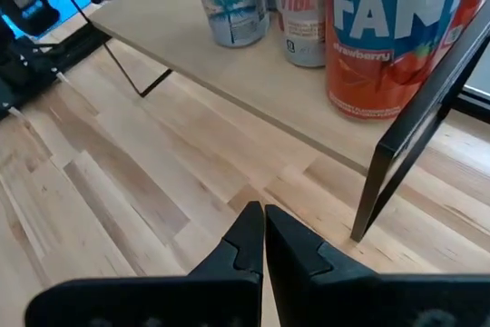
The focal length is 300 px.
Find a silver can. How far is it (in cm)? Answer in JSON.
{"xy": [239, 17], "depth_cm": 25.1}
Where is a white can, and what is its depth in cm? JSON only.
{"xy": [301, 13], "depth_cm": 20.3}
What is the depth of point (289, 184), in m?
0.360
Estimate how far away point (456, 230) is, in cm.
29.3
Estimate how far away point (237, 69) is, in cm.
26.6
